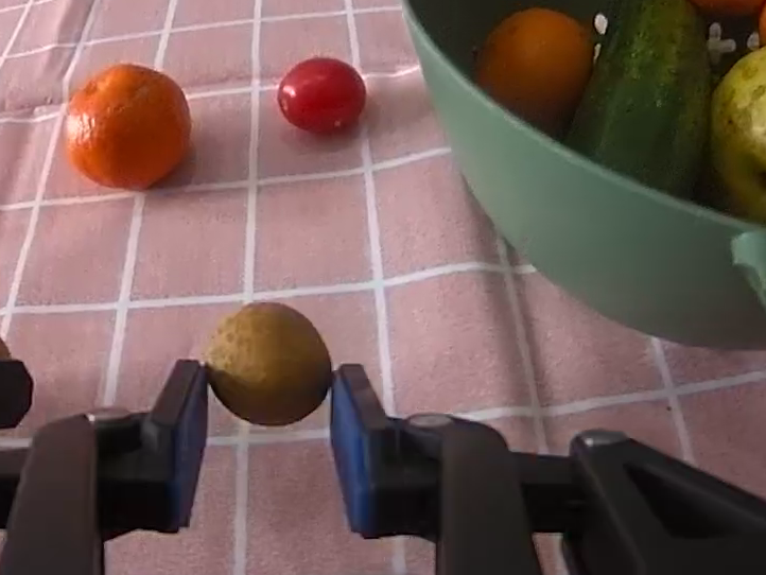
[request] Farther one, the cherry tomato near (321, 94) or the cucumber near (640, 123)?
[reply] cherry tomato
